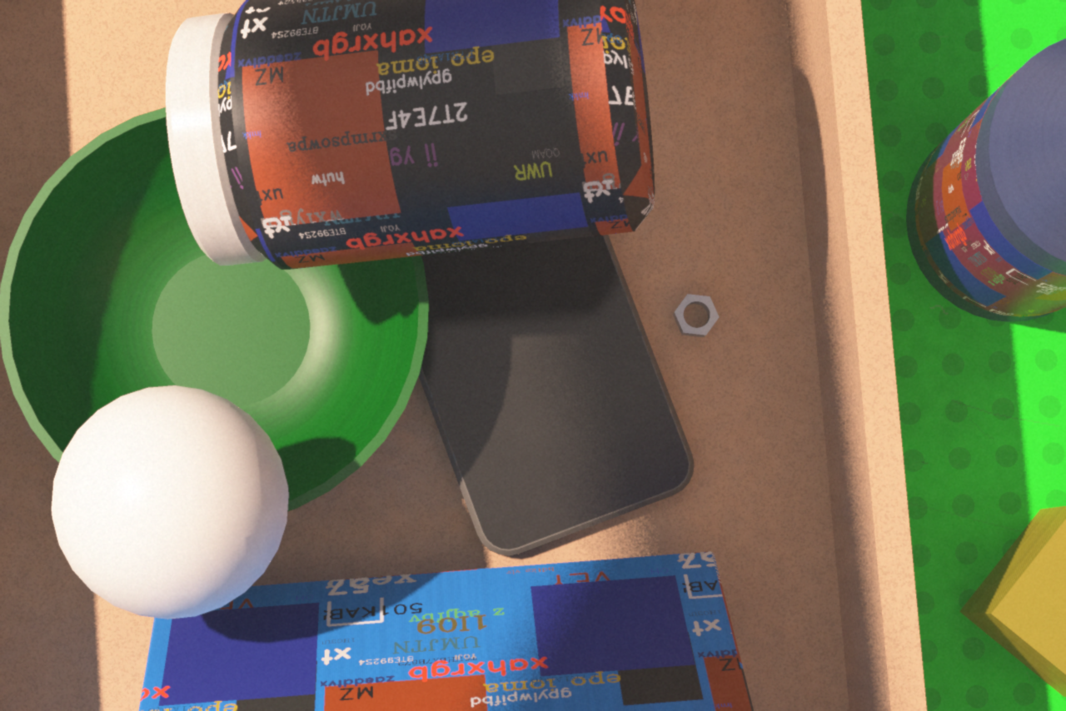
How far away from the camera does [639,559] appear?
668 mm

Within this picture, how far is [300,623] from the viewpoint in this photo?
64.5 centimetres

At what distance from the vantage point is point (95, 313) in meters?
0.68

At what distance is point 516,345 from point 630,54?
0.463ft

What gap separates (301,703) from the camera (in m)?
0.61

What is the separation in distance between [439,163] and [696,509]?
0.18m

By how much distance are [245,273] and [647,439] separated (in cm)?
14.2

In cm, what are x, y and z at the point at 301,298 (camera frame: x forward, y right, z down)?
(69.4, -7.6, -1.9)

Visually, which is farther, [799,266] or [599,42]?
[799,266]

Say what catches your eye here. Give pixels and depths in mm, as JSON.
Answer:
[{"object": "jar", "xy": [407, 126], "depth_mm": 571}]

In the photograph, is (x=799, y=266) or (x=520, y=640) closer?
(x=520, y=640)

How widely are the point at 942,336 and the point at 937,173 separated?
0.07m

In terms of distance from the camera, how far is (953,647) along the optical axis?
694 mm

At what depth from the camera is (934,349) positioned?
0.70 meters

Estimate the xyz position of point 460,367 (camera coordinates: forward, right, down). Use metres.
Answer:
(0.689, -0.024, 0.004)

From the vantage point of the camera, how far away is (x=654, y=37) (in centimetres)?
71.0

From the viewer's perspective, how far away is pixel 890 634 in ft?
2.03

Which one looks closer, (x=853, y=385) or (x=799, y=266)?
(x=853, y=385)
